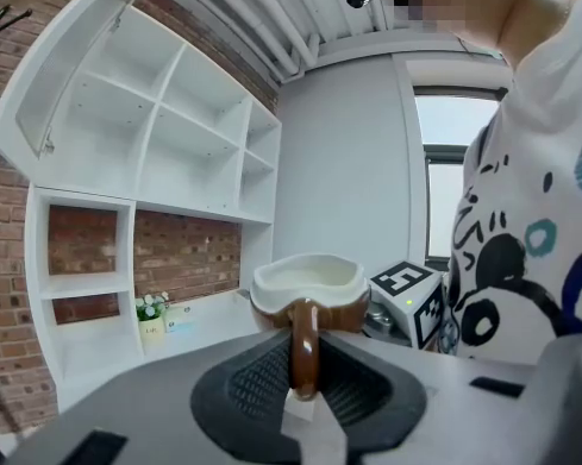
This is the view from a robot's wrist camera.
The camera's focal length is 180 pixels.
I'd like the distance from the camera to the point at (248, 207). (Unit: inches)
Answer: ~43.8 in
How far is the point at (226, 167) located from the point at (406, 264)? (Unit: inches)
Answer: ~33.8 in
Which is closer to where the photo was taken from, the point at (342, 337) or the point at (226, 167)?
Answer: the point at (342, 337)
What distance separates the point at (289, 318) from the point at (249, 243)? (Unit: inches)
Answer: ~41.4 in
